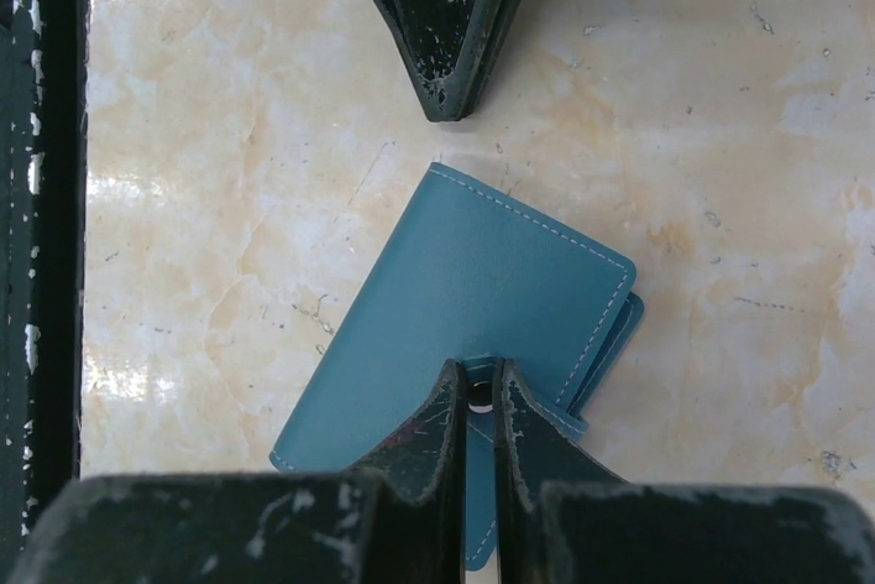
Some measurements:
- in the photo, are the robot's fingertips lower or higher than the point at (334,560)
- higher
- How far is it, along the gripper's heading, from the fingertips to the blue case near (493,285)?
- 2.2 centimeters
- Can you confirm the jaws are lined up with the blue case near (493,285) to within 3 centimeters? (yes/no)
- yes
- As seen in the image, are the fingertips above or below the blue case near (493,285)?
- below
